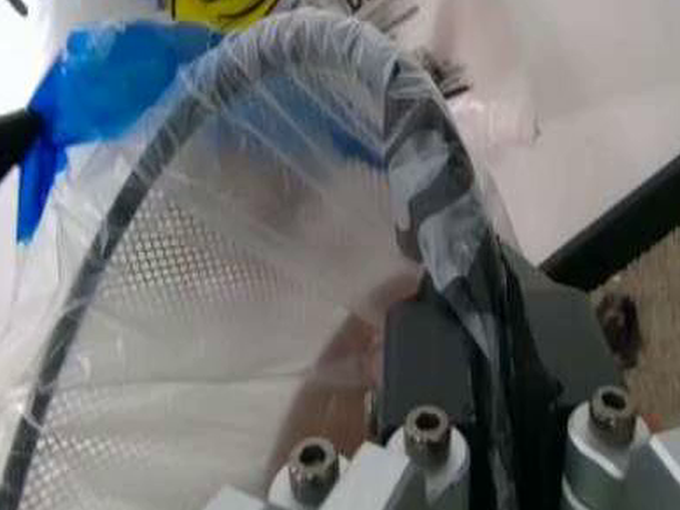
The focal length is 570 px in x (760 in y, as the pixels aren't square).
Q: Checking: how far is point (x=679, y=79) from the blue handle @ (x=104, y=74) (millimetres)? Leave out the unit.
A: 405
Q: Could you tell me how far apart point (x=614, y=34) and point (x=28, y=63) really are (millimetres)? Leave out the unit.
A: 396
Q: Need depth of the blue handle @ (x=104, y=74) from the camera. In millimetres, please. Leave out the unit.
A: 220
